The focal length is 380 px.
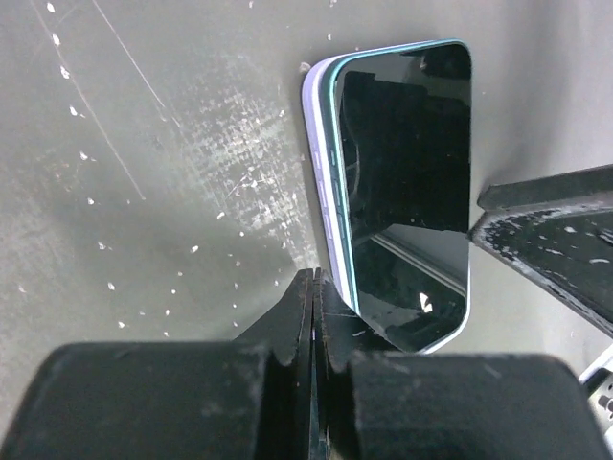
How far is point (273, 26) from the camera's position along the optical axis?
0.436 ft

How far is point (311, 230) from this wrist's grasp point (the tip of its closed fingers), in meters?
0.023

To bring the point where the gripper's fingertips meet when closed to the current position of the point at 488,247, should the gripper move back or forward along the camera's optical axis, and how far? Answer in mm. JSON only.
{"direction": "back", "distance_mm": 21}

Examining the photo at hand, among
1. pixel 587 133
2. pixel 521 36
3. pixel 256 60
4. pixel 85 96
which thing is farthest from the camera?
pixel 587 133

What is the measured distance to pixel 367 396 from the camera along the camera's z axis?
3.1 cm

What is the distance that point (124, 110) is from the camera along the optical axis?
0.119 meters

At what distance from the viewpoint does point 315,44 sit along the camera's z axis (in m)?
0.141

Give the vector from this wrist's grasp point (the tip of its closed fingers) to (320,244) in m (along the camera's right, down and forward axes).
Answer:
(0.003, -0.013, 0.016)

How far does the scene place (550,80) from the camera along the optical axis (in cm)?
20.7

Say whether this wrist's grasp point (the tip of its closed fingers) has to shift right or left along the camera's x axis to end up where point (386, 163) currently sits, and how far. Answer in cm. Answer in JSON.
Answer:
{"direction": "right", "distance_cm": 2.9}

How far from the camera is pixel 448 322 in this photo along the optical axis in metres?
0.199

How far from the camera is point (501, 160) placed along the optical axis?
20.5cm

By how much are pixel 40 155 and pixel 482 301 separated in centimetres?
23.0

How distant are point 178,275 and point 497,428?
12.8 cm

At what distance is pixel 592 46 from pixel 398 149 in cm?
16.4

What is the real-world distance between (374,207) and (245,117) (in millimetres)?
62

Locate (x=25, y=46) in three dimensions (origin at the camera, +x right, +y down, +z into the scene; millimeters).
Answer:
(-80, -52, 104)

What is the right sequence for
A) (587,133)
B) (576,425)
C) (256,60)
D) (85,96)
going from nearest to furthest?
(576,425)
(85,96)
(256,60)
(587,133)

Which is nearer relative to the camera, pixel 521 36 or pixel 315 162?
pixel 315 162

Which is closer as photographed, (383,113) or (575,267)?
(575,267)

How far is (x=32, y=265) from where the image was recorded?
0.118 m

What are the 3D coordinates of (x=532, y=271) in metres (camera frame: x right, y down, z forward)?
(0.073, 0.014, 0.123)

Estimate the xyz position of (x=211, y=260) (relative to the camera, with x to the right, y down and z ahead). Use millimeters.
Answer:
(-39, 11, 144)

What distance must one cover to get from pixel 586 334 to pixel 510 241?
256mm

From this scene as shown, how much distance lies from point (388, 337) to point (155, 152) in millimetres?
130

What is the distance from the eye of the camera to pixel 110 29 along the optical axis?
0.366 ft
